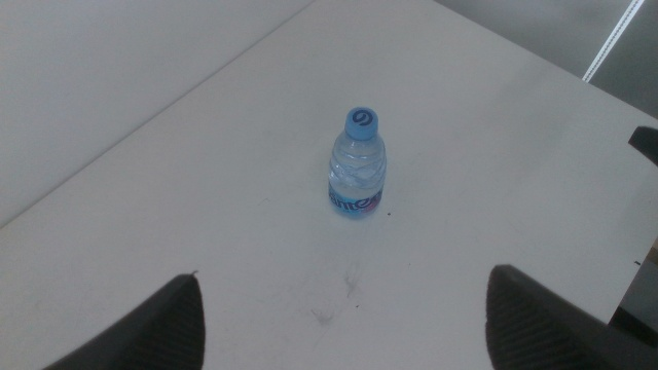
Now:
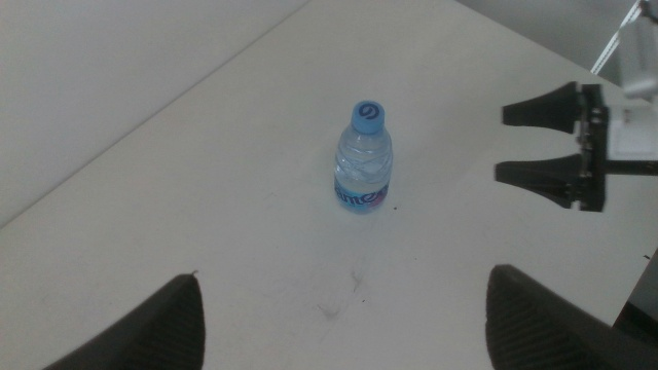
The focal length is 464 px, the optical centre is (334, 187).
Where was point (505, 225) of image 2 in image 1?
[498, 231]
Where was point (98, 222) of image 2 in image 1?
[92, 227]
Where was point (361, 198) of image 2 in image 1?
[355, 204]
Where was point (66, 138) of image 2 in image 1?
[61, 143]
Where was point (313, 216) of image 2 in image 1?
[307, 221]
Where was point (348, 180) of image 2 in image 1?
[342, 186]
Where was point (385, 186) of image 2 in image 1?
[378, 192]
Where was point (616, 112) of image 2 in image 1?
moved
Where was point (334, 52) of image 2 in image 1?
[329, 59]
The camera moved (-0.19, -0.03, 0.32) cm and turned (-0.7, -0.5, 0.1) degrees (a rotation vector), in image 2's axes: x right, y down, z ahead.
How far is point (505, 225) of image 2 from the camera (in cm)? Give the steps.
Match in image 1: (498, 231)
Lens distortion: small
Without the rotation = (498, 231) rotated by (0.7, 0.5, -0.1) degrees = (502, 225)
Parallax in x = 502 − 505 = -3 px, too small to triangulate
Depth ≈ 56.1 cm
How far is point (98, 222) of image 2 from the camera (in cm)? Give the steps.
Match in image 1: (92, 227)
Lens distortion: small
Without the rotation = (92, 227) rotated by (0.7, 0.5, -0.1) degrees = (97, 222)
Parallax in x = 97 − 98 = -1 px, too small to triangulate
Depth ≈ 57.4 cm
